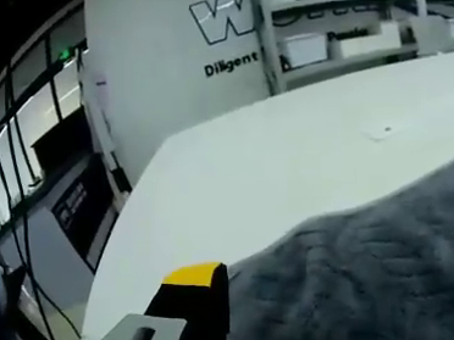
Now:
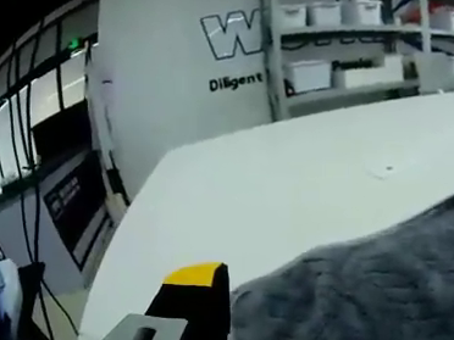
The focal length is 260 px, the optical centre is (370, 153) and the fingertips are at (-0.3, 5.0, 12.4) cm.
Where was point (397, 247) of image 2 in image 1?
[398, 212]
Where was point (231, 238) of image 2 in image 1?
[230, 221]
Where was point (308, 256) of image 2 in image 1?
[300, 229]
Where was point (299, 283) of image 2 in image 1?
[290, 260]
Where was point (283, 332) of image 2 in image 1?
[272, 317]
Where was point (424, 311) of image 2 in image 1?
[430, 284]
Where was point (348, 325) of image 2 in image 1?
[343, 306]
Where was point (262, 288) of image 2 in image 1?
[252, 268]
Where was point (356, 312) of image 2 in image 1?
[353, 290]
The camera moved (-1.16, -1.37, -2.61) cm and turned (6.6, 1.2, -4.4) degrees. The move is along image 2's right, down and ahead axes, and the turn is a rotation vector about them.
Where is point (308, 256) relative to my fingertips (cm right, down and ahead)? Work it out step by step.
In image 1: (300, 229)
Lens distortion: noticeable, but triangulation still works here
Corrected for the turn = (300, 229) rotated by (-6.6, -1.2, 4.4) degrees = (284, 257)
Disparity in x = 284 − 308 = -24 px
Pixels from centre = 284 − 370 = -86 px
Depth = (focal length × move right − pixels from centre × move ahead) ÷ disparity = (260 × (-1.16) − (-86) × (-2.61)) ÷ (-24) = (-301.6 − 224.46) ÷ (-24) = -526.06 ÷ (-24) = 21.9 cm
Right of the camera ≈ -5.7 cm
Down from the camera ≈ 9.4 cm
From the fingertips = (right, down, depth) − fingertips = (-5.7, 9.4, 21.9) − (-0.3, 5.0, 12.4) = (-5.4, 4.4, 9.5) cm
If I closed now, would that point be between the fingertips? no
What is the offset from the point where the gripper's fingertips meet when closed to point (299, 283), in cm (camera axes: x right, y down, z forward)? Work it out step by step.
In image 1: (290, 260)
Lens distortion: noticeable, but triangulation still works here
Corrected for the turn = (290, 260) rotated by (-6.6, -1.2, 4.4) degrees = (270, 291)
Disparity in x = 270 − 299 = -29 px
Pixels from centre = 270 − 370 = -100 px
Depth = (focal length × move right − pixels from centre × move ahead) ÷ disparity = (260 × (-1.16) − (-100) × (-2.61)) ÷ (-29) = (-301.6 − 261) ÷ (-29) = -562.6 ÷ (-29) = 19.4 cm
Right of the camera ≈ -6.0 cm
Down from the camera ≈ 11.0 cm
From the fingertips = (right, down, depth) − fingertips = (-6.0, 11.0, 19.4) − (-0.3, 5.0, 12.4) = (-5.7, 6.0, 7.0) cm
If I closed now, would that point be between the fingertips? no
